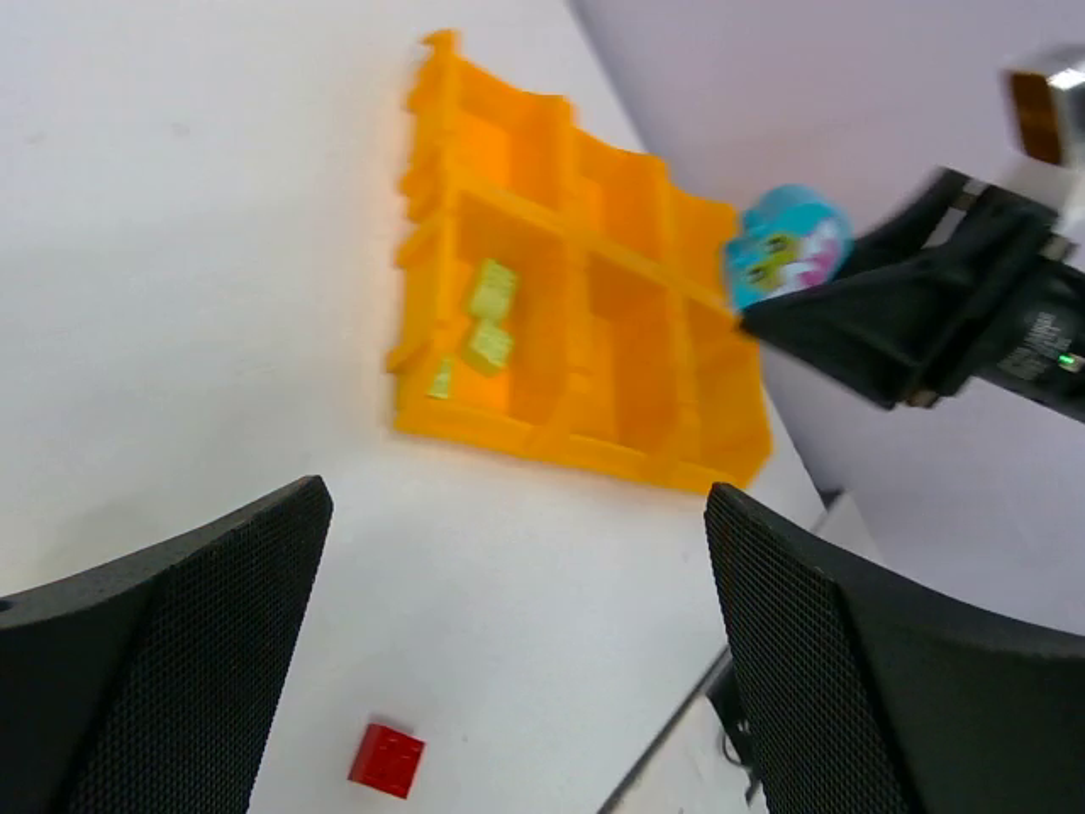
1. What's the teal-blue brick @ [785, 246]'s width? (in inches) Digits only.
2.2
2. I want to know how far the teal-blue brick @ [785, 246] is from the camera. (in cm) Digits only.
29.7
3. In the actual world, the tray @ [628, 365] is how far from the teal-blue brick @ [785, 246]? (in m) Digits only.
0.317
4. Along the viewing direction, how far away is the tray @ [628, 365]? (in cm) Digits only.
61.1
